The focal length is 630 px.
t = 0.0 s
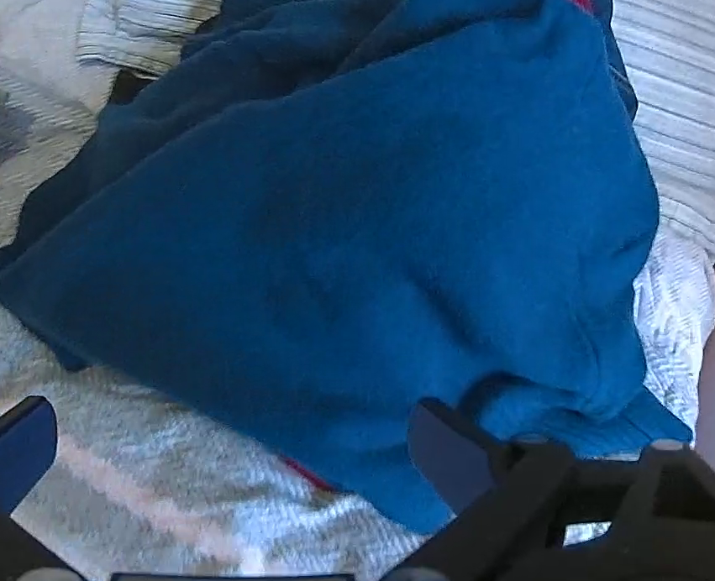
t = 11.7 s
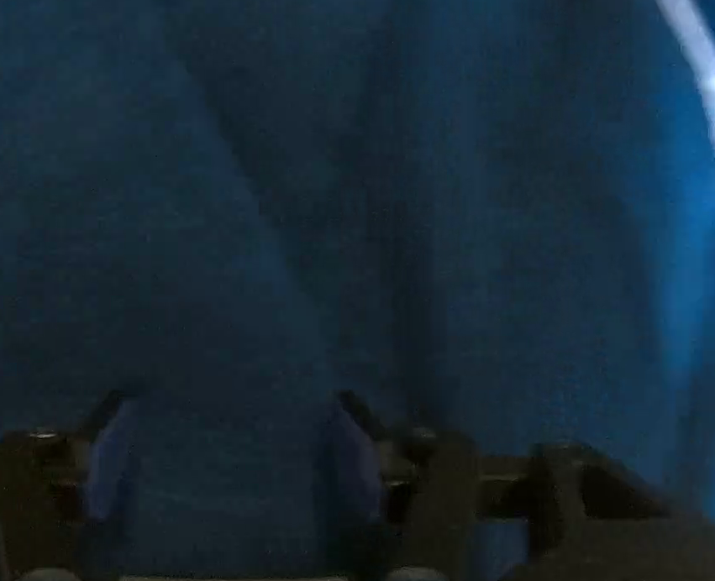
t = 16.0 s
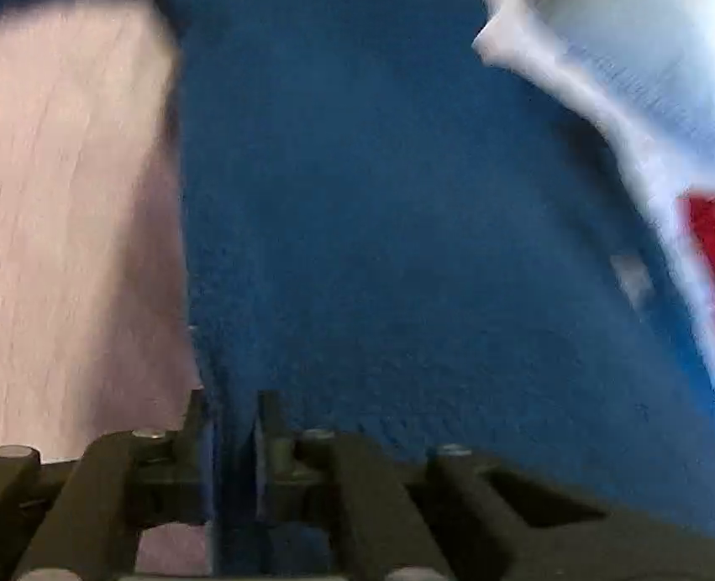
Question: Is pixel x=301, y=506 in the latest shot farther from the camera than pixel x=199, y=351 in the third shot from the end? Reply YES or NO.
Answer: NO

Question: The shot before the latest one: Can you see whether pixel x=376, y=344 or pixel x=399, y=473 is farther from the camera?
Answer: pixel x=376, y=344

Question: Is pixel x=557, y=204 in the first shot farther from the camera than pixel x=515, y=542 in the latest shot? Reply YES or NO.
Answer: YES

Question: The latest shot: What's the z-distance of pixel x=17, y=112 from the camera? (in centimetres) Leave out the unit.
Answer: 27.2

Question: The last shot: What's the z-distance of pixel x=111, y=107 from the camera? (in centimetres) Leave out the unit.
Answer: 31.3

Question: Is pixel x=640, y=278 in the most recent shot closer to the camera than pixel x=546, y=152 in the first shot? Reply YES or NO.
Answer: NO

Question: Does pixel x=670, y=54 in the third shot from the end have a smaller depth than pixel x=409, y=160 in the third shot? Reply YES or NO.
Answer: NO

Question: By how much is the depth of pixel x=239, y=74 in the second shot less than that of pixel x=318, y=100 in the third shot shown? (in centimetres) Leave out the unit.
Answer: 22.9

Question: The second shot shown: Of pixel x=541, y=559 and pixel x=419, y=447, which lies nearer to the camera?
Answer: pixel x=541, y=559

